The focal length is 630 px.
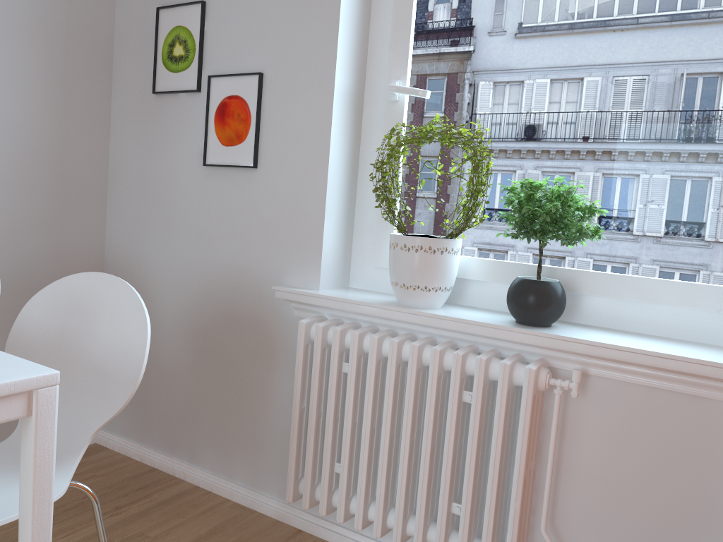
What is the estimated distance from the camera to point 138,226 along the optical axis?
8.21ft

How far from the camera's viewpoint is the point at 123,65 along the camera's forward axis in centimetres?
252

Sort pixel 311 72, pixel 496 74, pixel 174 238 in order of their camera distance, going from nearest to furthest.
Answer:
pixel 496 74 < pixel 311 72 < pixel 174 238

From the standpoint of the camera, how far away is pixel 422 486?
1707 mm

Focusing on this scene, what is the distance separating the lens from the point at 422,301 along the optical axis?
1.82m

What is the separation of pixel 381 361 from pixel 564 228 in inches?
24.6

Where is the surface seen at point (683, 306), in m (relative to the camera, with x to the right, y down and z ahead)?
(0.88, 0.11, 1.61)

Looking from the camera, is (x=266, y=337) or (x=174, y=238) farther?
(x=174, y=238)

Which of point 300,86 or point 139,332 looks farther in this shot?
point 300,86

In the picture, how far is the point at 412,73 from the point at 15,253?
1.57m

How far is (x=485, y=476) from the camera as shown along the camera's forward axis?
1.73m

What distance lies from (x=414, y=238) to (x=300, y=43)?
2.55ft

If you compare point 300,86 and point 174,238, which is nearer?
point 300,86

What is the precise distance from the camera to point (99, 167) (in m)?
2.55

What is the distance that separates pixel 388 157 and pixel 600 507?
1.12 meters

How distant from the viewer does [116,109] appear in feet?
8.35

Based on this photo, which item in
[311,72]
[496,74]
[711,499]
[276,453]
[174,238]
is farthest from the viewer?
[174,238]

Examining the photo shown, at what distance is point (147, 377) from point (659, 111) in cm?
202

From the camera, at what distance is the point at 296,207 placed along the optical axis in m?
2.08

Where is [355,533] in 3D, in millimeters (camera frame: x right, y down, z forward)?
(41, 856, 1983)

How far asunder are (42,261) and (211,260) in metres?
0.67

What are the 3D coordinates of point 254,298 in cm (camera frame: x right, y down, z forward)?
(-31, 12, 219)

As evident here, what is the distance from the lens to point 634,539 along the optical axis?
5.09 ft
